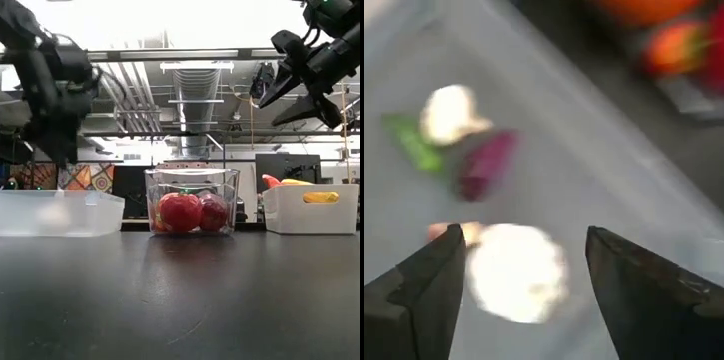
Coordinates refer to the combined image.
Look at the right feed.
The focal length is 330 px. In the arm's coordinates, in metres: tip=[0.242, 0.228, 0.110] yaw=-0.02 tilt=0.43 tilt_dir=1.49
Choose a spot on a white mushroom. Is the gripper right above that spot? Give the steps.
White mushroom: pixel (515, 272)
Spot straight below the gripper: (511, 226)
Error right in the image ≈ 0.002 m
Error up in the image ≈ -0.026 m
Image right, in the arm's axes = (cos(yaw), sin(yaw)) = (cos(-0.02), sin(-0.02)) = (1.000, -0.020)
Image up, in the arm's axes = (-sin(yaw), cos(yaw)) = (0.020, 1.000)
Move = error right × image right + error up × image up = 0.002 × (1.000, -0.020) + (-0.026) × (0.020, 1.000) = (0.001, -0.026) m
Goal = tip + move = (0.242, 0.228) + (0.001, -0.026) = (0.243, 0.202) m
Length of the move = √(0.001² + (-0.026)²) = 0.026 m
Lined up (within 0.02 m)? 0.026 ≥ 0.02, so no
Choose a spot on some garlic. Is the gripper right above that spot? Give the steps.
Garlic: pixel (451, 112)
Spot straight below the gripper: (511, 226)
Error right in the image ≈ -0.038 m
Error up in the image ≈ 0.074 m
Image right, in the arm's axes = (cos(yaw), sin(yaw)) = (cos(-0.02), sin(-0.02)) = (1.000, -0.020)
Image up, in the arm's axes = (-sin(yaw), cos(yaw)) = (0.020, 1.000)
Move = error right × image right + error up × image up = -0.038 × (1.000, -0.020) + 0.074 × (0.020, 1.000) = (-0.037, 0.075) m
Goal = tip + move = (0.242, 0.228) + (-0.037, 0.075) = (0.205, 0.303) m
Length of the move = √((-0.037)² + 0.075²) = 0.084 m
Lined up (within 0.02 m)? 0.084 ≥ 0.02, so no
